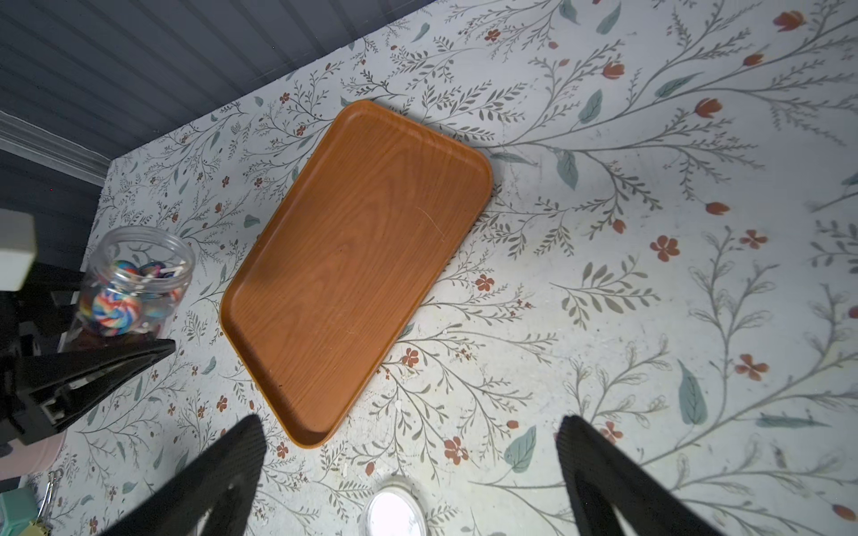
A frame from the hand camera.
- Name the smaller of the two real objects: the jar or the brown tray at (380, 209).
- The jar
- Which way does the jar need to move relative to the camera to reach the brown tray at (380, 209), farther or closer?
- Farther
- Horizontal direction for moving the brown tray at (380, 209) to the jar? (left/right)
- Left
